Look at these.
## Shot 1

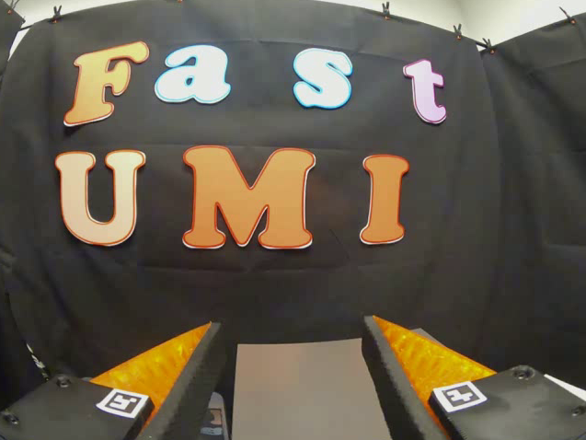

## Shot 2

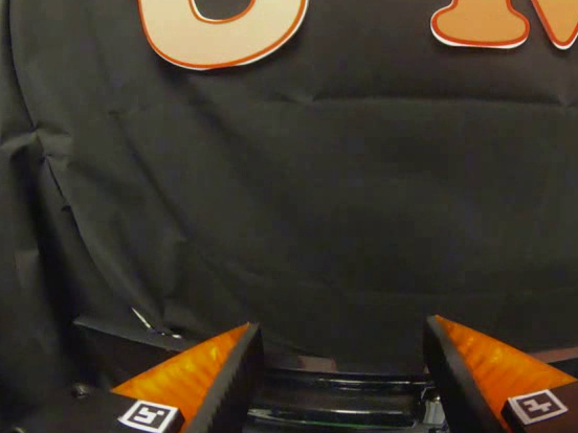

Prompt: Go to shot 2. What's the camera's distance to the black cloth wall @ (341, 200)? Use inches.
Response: Maybe 20.6 inches.

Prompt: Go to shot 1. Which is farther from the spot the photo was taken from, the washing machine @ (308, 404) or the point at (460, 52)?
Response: the point at (460, 52)

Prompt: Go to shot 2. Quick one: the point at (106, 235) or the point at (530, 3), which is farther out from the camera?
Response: the point at (106, 235)

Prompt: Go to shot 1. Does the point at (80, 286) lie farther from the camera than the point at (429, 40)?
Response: No.

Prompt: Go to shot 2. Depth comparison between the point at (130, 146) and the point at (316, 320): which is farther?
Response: The point at (316, 320) lies farther out.

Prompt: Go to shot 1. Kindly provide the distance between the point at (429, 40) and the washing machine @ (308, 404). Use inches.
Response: The distance is about 56.7 inches.

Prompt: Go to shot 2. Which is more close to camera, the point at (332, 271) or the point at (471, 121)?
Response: Looks like the point at (471, 121).

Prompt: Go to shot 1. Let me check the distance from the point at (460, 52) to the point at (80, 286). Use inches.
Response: 73.3 inches

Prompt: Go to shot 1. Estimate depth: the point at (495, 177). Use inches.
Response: About 39.7 inches.

